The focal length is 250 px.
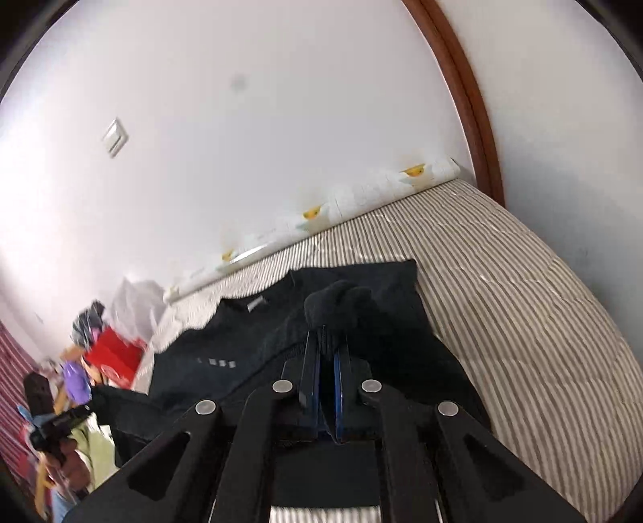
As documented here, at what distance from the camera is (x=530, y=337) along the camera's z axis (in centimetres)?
18.1

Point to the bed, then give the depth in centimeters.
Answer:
(523, 305), 21.0 centimeters

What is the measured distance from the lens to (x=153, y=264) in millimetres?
647

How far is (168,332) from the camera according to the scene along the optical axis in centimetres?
56.3

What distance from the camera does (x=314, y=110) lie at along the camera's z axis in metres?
0.44

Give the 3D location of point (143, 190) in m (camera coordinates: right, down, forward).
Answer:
(-0.460, -0.208, 0.487)

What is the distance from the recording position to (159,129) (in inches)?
15.93

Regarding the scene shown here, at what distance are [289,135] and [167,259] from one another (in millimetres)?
500

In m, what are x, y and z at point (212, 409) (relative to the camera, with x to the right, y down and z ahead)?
(-0.035, 0.043, 0.063)

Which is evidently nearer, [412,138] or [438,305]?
[438,305]

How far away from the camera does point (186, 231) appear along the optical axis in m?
0.59

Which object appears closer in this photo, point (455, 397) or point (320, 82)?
point (455, 397)

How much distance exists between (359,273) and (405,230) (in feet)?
0.43

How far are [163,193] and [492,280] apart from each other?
2.299ft

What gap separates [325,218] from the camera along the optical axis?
0.53 meters

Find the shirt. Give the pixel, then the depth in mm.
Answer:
[241, 342], 360 mm

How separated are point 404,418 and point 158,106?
2.113 ft

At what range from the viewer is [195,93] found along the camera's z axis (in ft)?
1.25

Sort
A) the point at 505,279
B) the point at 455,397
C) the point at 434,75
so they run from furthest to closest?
the point at 434,75 → the point at 505,279 → the point at 455,397
